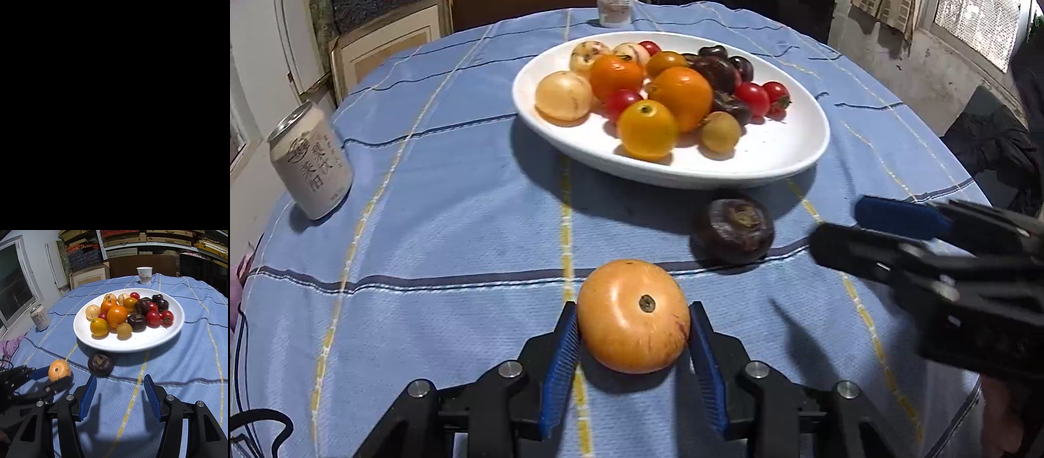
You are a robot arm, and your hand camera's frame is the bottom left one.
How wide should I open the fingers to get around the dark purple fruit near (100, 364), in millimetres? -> roughly 43 mm
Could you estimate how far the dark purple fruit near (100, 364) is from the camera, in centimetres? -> roughly 16.6 cm
